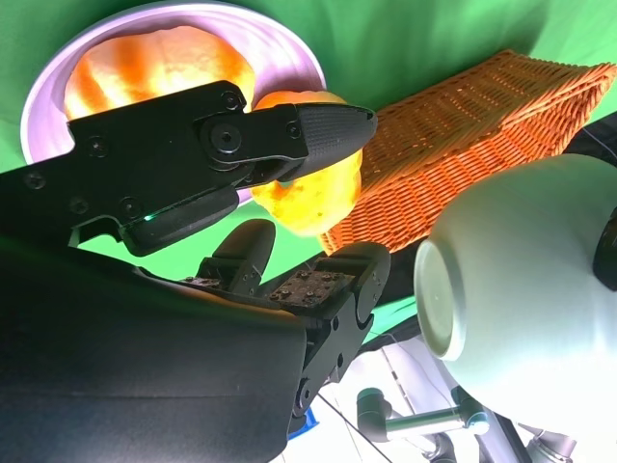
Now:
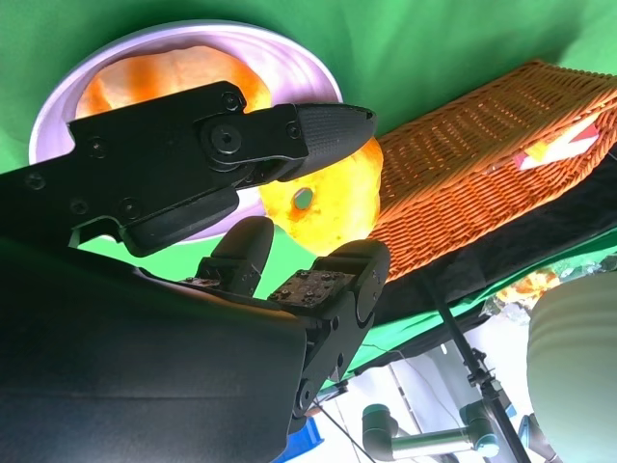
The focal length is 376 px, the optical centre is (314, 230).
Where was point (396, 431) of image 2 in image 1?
[390, 413]
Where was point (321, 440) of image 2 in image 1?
[316, 423]
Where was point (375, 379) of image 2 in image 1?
[368, 364]
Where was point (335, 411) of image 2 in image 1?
[331, 396]
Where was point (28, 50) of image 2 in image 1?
[15, 31]
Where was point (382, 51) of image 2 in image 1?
[363, 33]
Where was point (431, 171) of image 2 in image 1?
[415, 148]
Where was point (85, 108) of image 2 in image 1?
[74, 88]
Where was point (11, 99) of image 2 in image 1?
out of view
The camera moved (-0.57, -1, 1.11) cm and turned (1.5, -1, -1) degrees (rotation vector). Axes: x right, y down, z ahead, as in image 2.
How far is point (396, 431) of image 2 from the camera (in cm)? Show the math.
In image 1: (390, 413)
Lens distortion: small
Without the rotation = (390, 413) rotated by (-1.5, 1, 1) degrees = (395, 427)
Disparity in y = 427 − 431 = -4 px, too small to triangulate
Depth ≈ 133.6 cm
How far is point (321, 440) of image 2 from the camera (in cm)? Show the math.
In image 1: (316, 423)
Lens distortion: small
Without the rotation = (316, 423) rotated by (-1.5, 1, 1) degrees = (319, 436)
Disparity in y = 436 − 440 = -4 px, too small to triangulate
Depth ≈ 96.8 cm
